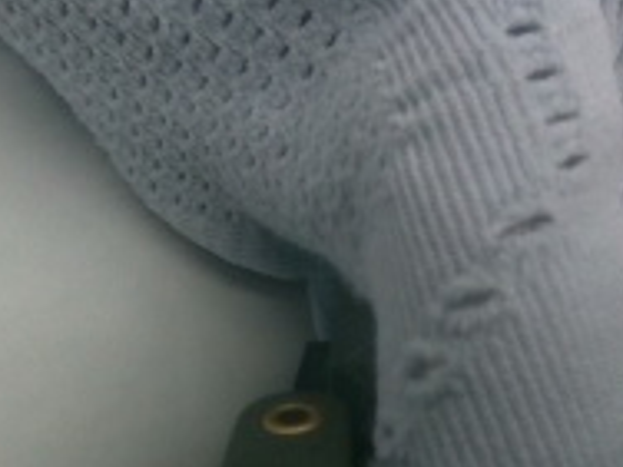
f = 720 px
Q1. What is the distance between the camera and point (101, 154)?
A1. About 9.7 centimeters.

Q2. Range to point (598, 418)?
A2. Somewhere near 6.5 centimeters.

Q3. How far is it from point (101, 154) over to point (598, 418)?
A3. Just about 6.8 centimeters.

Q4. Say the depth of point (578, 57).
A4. That's 7.1 centimeters.

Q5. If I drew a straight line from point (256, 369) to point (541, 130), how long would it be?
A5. I'd say 5.1 centimeters.

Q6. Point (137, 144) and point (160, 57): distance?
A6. 1.0 centimeters or so.

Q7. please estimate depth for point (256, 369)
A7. The camera is 9.9 centimeters from point (256, 369).

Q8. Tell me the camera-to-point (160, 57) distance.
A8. Estimated at 8.2 centimeters.

